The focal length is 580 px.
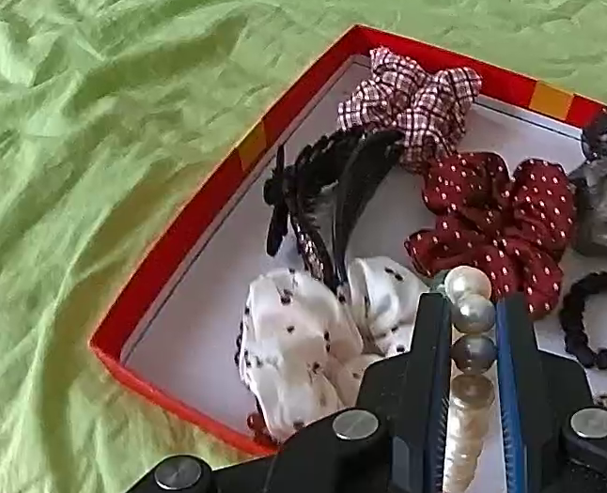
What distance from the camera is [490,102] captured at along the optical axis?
1.136 ft

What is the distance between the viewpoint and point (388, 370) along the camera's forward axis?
100 millimetres

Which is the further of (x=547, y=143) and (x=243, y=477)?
(x=547, y=143)

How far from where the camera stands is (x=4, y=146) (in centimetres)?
32.3

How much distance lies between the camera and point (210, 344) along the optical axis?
9.97 inches

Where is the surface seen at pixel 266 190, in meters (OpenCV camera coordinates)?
(-0.017, -0.024, 0.254)

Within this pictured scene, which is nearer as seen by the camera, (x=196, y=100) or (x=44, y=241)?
(x=44, y=241)

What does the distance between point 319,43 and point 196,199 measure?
17.5 cm

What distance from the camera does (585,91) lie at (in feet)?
1.20

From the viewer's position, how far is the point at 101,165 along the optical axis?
0.31 meters

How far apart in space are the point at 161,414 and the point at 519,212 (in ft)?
0.62

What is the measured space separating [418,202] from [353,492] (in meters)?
0.23

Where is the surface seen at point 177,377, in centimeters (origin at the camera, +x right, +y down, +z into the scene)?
(-5.7, 5.6, 24.4)

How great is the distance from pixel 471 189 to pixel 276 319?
11.5 cm

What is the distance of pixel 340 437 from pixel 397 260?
0.651 feet

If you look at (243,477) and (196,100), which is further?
(196,100)

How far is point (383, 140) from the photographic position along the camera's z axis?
0.929ft

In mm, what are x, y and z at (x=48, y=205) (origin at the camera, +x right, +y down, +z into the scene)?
(-142, -17, 297)

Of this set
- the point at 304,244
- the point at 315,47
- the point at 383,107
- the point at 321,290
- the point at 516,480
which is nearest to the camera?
the point at 516,480

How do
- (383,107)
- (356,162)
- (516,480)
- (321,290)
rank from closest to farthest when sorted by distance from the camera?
(516,480)
(321,290)
(356,162)
(383,107)

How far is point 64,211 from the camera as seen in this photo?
294 millimetres

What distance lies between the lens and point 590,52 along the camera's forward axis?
0.39m

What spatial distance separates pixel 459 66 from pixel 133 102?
0.675 feet
